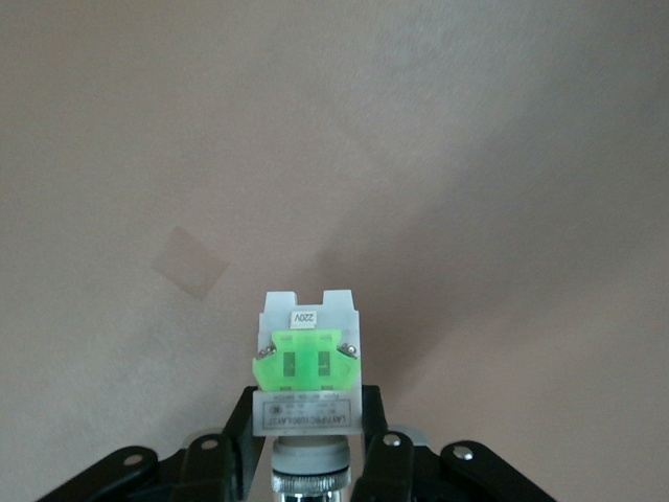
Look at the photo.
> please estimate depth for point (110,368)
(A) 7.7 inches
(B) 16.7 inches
A
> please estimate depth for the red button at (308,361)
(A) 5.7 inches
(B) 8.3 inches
A
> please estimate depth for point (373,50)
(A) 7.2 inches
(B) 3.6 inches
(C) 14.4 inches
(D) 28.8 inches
A
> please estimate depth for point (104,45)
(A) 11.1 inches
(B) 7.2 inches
B
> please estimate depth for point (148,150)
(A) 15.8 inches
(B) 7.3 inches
B
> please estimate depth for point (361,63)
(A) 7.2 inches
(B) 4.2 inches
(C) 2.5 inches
A
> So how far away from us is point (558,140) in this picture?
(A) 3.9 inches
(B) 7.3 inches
B
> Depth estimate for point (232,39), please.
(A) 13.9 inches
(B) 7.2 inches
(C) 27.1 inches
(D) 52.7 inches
B
